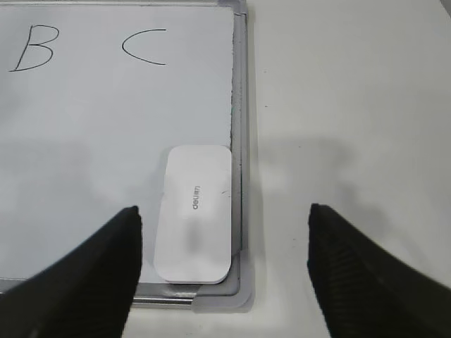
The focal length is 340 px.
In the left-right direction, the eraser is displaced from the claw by 2 cm to the left.
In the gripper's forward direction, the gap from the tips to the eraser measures 15 cm.
